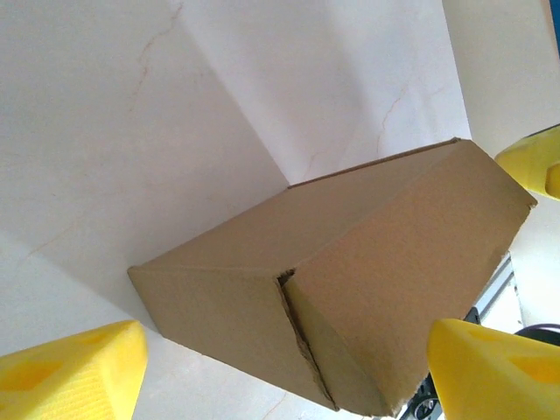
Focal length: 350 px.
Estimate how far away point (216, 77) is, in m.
0.271
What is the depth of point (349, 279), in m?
0.109
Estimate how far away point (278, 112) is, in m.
0.310
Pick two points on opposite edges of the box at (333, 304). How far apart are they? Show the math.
Real size ≈ 18.3 cm
Opposite edges: (222, 361), (535, 202)
Apparent size = √((535 - 222)² + (361 - 202)²) = 351 px
